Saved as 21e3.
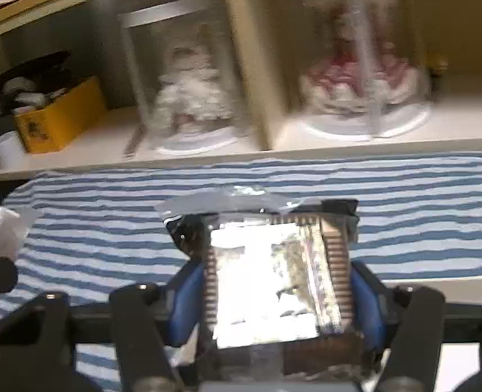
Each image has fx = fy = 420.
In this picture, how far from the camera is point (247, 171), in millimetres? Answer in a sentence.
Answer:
Point (247, 171) lies at roughly 532 millimetres from the camera.
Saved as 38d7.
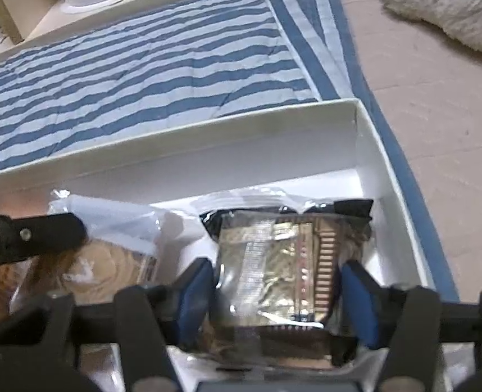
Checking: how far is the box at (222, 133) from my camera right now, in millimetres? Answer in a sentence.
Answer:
The camera is separated from the box at (222, 133) by 209 millimetres.
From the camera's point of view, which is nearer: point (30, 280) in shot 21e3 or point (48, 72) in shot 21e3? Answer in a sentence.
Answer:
Of point (30, 280) in shot 21e3 and point (48, 72) in shot 21e3, the lower depth value goes to point (30, 280) in shot 21e3.
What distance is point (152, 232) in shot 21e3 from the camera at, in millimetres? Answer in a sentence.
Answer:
Relative to the camera, point (152, 232) in shot 21e3 sits at a depth of 469 millimetres.
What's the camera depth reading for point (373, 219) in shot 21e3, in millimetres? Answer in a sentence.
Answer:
The depth of point (373, 219) in shot 21e3 is 410 millimetres.
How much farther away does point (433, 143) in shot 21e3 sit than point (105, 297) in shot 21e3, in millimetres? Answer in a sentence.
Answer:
The range offset of point (433, 143) in shot 21e3 beyond point (105, 297) in shot 21e3 is 64 millimetres.
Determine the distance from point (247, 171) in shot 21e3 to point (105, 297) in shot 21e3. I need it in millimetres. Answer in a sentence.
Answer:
Point (247, 171) in shot 21e3 and point (105, 297) in shot 21e3 sit about 236 millimetres from each other.
